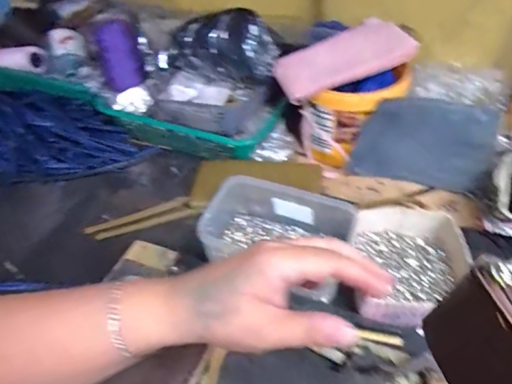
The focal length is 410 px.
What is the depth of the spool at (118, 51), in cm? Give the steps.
Opposite edges: (109, 17), (129, 89)
True size: about 14.8 cm
Size in pixels = sqrt((129 - 109)^2 + (89 - 17)^2) = 75 px
Depth = focal length * true size / size in pixels = 410 * 14.8 / 75 = 80.9 cm
